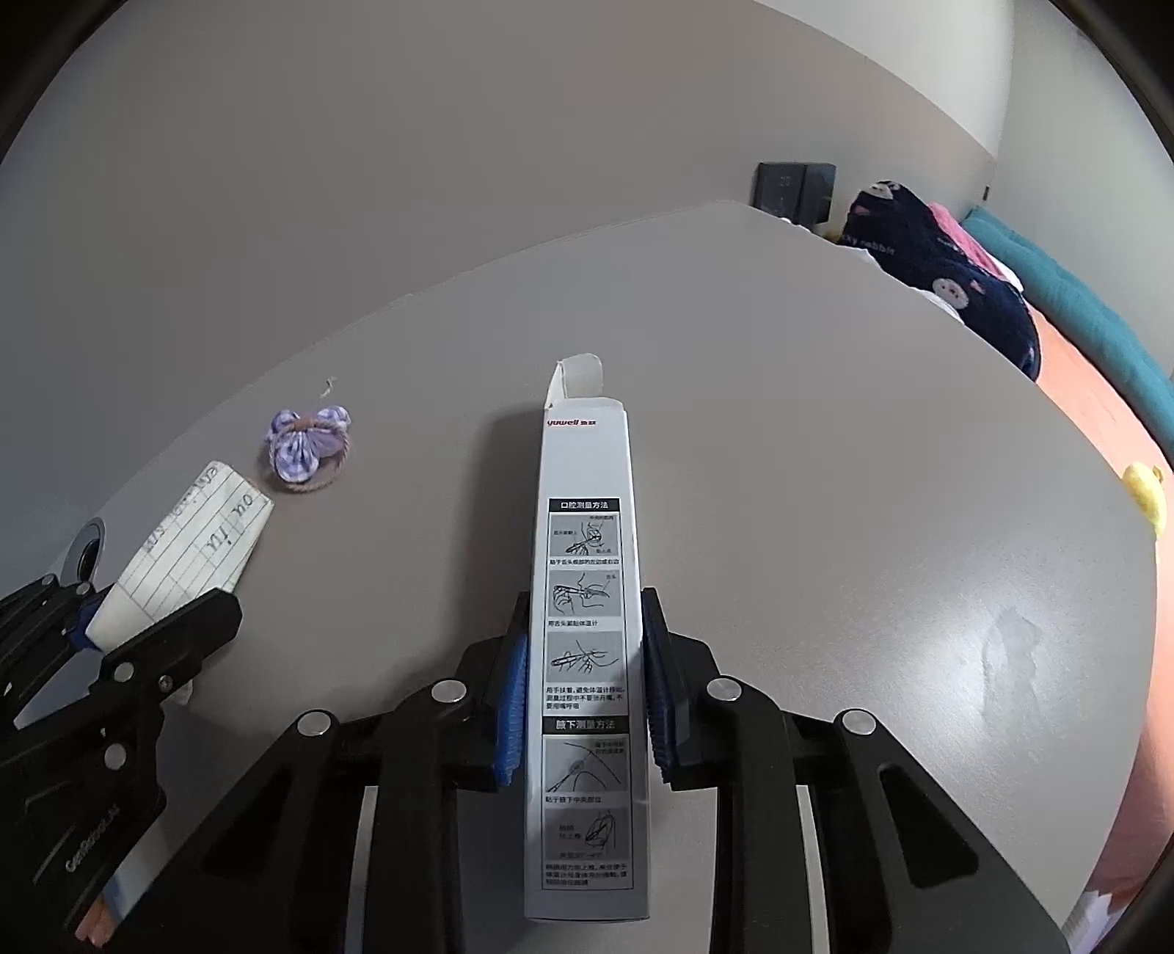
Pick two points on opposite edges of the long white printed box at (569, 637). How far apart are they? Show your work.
Actual span ≈ 2.5 cm
Opposite edges: (530, 637), (640, 638)
Span in pixels = sqrt((640 - 530)^2 + (638 - 637)^2) = 110 px
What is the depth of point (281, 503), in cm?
15.7
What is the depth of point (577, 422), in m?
0.137
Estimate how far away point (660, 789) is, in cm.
10.1
